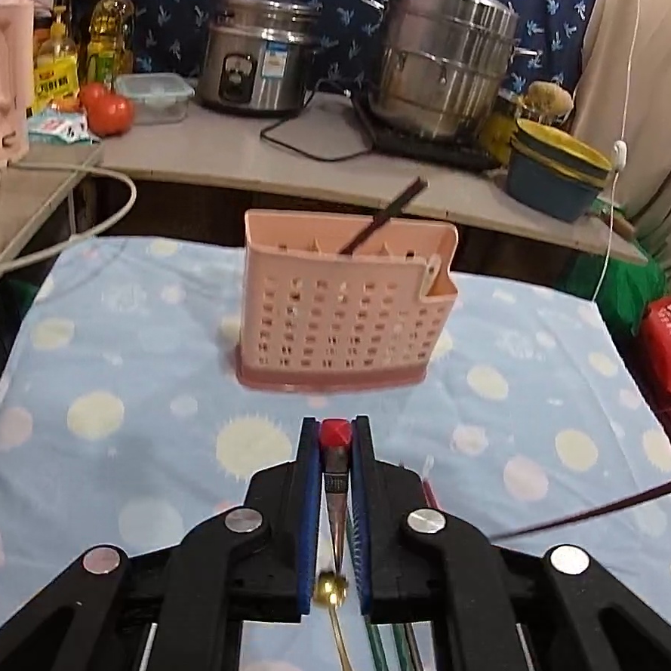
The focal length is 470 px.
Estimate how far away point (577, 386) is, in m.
0.49
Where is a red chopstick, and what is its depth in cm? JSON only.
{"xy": [334, 433], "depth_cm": 11.7}
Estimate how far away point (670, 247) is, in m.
1.19
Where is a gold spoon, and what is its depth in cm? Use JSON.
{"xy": [344, 650], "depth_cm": 24.4}
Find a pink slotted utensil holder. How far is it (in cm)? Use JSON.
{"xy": [346, 311], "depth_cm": 37.3}
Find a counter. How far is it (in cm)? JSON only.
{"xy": [259, 167], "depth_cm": 71.9}
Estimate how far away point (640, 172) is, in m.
1.12
